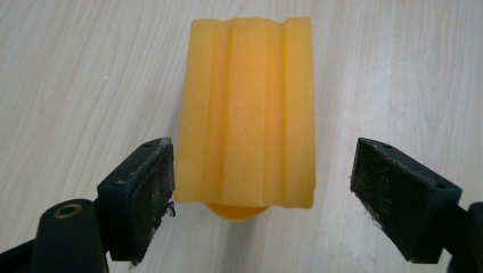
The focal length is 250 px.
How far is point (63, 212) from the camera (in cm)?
6.3
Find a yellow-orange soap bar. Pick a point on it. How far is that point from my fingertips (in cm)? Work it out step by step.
Where the fingertips would meet: at (264, 150), depth ~ 11.2 cm
Yellow-orange soap bar: at (245, 162), depth ~ 12.2 cm
Ahead = object depth - fingertip depth = 12.2 - 11.2 = 1.0 cm
Right of the fingertips ~ -0.8 cm
Down from the fingertips ~ 0.6 cm
Total distance = sqrt(ahead**2 + right**2 + down**2) = sqrt(1.0**2 + (-0.8)**2 + 0.6**2) = 1.4 cm
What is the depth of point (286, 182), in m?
0.119
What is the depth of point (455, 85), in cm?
21.1
